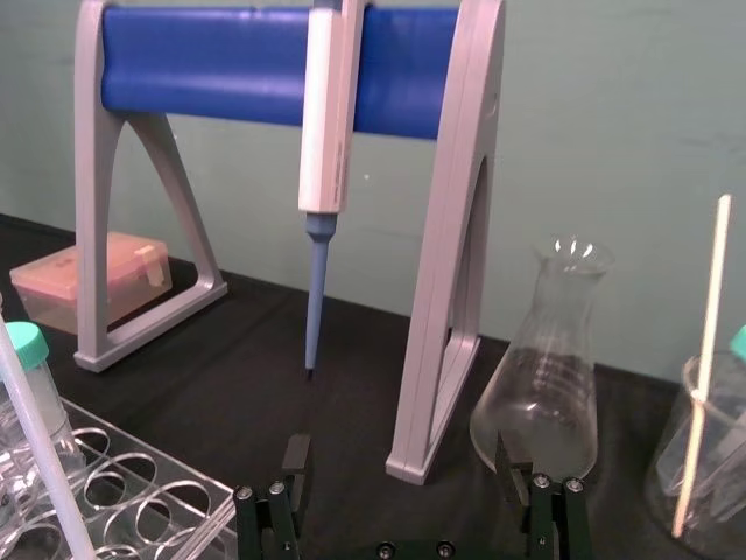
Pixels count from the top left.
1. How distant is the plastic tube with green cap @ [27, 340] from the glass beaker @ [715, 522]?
0.367 m
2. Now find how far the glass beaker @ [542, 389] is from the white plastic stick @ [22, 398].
0.254 m
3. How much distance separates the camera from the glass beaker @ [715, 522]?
0.247 m
